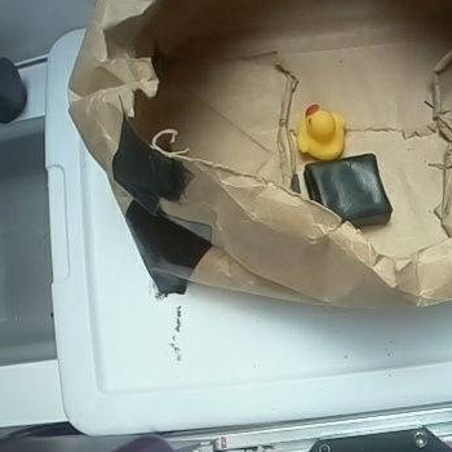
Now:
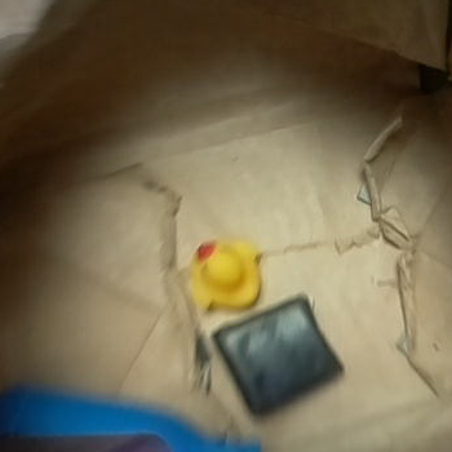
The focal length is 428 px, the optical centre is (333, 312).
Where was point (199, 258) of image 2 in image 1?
[306, 115]
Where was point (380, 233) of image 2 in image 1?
[436, 128]
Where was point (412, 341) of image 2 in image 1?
[446, 208]
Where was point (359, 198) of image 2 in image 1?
[426, 102]
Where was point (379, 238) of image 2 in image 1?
[435, 132]
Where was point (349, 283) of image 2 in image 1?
[407, 159]
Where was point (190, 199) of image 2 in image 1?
[304, 84]
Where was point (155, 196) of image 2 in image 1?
[281, 77]
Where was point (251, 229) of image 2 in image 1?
[344, 110]
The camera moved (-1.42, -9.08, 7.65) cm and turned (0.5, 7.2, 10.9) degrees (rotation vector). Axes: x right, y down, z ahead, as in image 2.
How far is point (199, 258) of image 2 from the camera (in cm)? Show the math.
Same point in image 1: (306, 115)
Lens distortion: small
Without the rotation = (306, 115) rotated by (-0.5, -7.2, -10.9) degrees = (214, 129)
Disparity in y = 129 - 258 = -129 px
Pixels from centre = 129 - 312 = -183 px
Depth = (focal length · move down - pixels from centre · move ahead) / disparity = (428 · (-9.08) - (-183) · 7.65) / (-129) = (-3886.24 - (-1399.95)) / (-129) = -2486.29 / (-129) = 19.3 cm
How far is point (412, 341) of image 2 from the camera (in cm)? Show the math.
Same point in image 1: (446, 208)
Lens distortion: small
Without the rotation = (446, 208) rotated by (-0.5, -7.2, -10.9) degrees = (370, 200)
Disparity in y = 200 - 341 = -141 px
Pixels from centre = 200 - 312 = -112 px
Depth = (focal length · move down - pixels from centre · move ahead) / disparity = (428 · (-9.08) - (-112) · 7.65) / (-141) = (-3886.24 - (-856.8)) / (-141) = -3029.44 / (-141) = 21.5 cm
